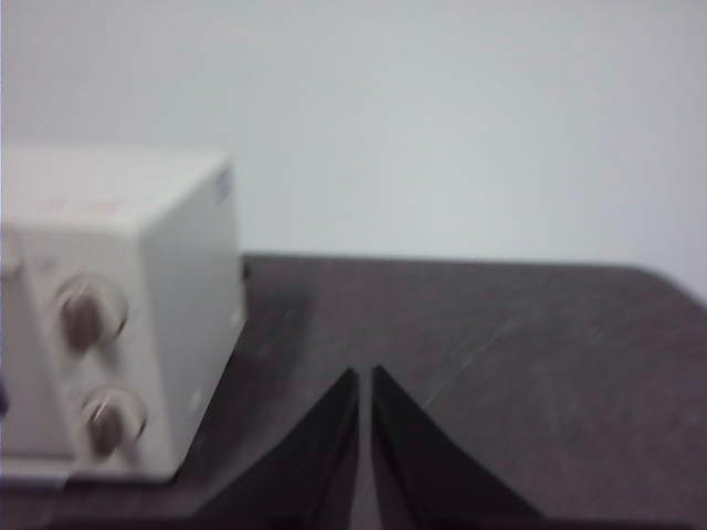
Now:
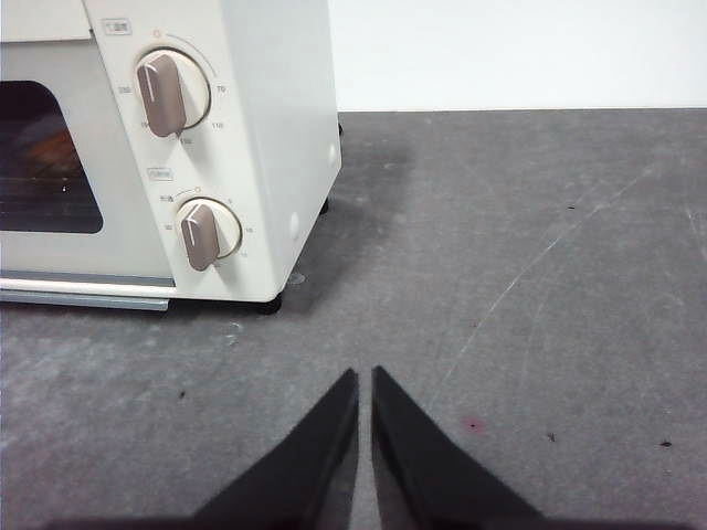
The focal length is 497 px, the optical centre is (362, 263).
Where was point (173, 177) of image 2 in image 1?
[84, 375]
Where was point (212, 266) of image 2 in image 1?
[115, 450]
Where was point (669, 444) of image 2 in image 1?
out of view
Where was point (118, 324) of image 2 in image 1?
[14, 502]
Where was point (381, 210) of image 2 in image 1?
[281, 364]
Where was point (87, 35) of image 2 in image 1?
[18, 266]
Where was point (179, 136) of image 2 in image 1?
[93, 344]
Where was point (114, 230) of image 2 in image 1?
[20, 417]
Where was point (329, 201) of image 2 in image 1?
[233, 356]
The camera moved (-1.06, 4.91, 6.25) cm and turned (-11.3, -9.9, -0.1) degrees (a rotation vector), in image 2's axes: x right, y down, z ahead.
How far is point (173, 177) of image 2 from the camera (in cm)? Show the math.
Match in image 1: (84, 375)
Lens distortion: small
With the camera's turn undone = (84, 375) rotated by (11.3, 9.9, 0.1) degrees = (193, 270)
Shift in y = 270 - 177 = 93 px
Pixels from centre = 270 - 263 = 7 px
Depth = (focal length * move down - pixels from centre * move ahead) / shift = (497 * 4.91 - 7 * 6.25) / 93 = (2440.27 - 43.75) / 93 = 2396.52 / 93 = 25.8 cm
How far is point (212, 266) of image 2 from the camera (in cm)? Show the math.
Match in image 1: (115, 450)
Lens distortion: small
With the camera's turn undone = (115, 450) rotated by (11.3, 9.9, 0.1) degrees = (224, 336)
Shift in y = 336 - 266 = 70 px
Pixels from centre = 336 - 263 = 73 px
Depth = (focal length * move down - pixels from centre * move ahead) / shift = (497 * 4.91 - 73 * 6.25) / 70 = (2440.27 - 456.25) / 70 = 1984.02 / 70 = 28.3 cm
